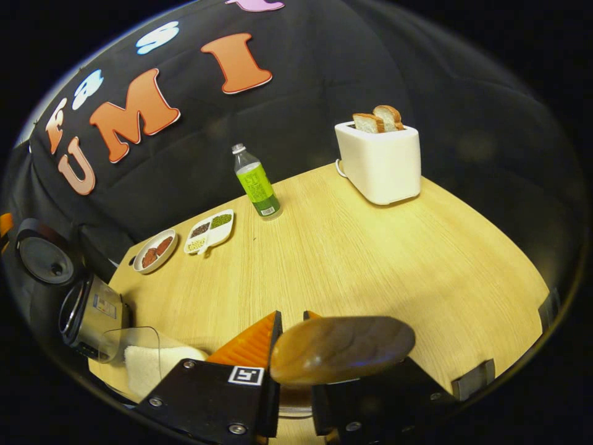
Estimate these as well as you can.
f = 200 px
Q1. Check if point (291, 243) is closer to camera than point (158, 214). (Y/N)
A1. Y

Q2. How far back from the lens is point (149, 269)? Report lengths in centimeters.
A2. ~44.8 cm

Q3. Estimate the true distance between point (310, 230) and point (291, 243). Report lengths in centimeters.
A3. ~4.9 cm

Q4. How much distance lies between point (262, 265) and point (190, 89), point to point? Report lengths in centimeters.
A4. ~62.9 cm

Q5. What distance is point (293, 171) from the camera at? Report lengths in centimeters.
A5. ~67.2 cm

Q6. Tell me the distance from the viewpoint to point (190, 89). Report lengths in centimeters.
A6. ~42.0 cm

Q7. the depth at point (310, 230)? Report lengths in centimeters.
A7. ~39.0 cm

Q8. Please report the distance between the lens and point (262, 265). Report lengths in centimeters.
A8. ~34.7 cm

